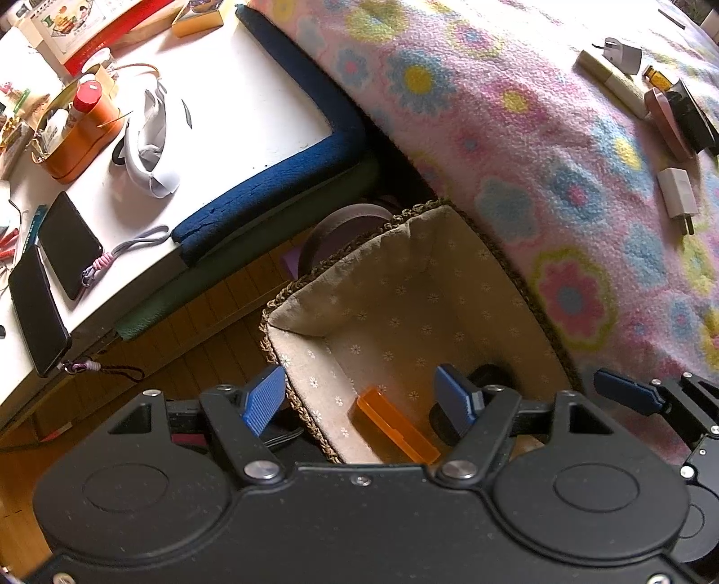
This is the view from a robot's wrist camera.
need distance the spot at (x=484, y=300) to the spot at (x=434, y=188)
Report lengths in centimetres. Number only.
10.8
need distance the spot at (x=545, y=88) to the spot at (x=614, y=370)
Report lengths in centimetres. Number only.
22.7
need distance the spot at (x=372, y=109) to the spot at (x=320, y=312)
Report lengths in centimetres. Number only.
19.8
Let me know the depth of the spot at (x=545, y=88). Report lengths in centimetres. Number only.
20.3
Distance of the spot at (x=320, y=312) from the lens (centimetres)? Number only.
27.7
